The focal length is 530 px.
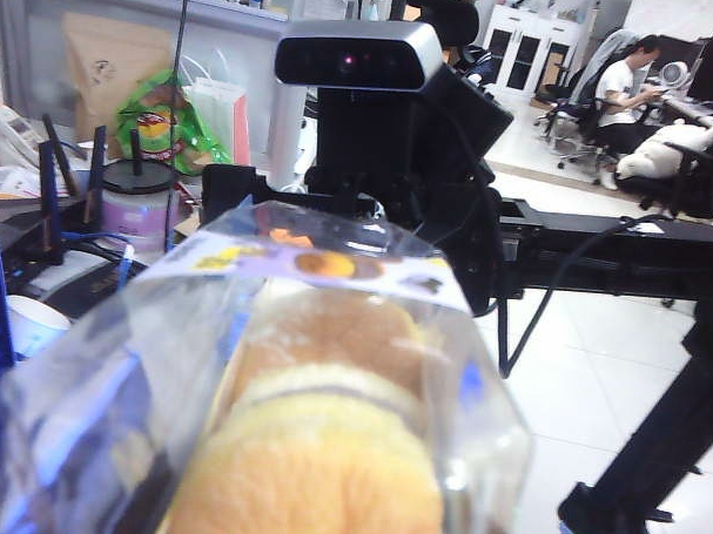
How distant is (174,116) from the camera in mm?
1000

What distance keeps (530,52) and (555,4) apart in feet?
1.494

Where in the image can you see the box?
(329, 337)

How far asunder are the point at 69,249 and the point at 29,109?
58.8cm

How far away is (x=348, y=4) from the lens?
7.531ft

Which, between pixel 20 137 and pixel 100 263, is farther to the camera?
pixel 20 137

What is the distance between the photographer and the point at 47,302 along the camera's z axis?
70.6cm

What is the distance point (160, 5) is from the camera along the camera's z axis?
1081 millimetres

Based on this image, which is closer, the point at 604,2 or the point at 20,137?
the point at 20,137

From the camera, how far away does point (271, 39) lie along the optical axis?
1108 mm

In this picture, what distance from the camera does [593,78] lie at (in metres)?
4.625

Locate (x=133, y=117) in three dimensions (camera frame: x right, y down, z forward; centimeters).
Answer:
(-42.0, -28.1, 101.5)

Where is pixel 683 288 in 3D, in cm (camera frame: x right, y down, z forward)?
(23.7, 1.5, 38.7)

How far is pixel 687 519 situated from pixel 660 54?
4.025 metres

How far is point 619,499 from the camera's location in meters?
0.512

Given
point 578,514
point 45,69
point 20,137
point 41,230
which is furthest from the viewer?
point 45,69

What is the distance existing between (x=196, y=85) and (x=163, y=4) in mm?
174

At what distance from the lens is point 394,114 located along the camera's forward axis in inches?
9.81
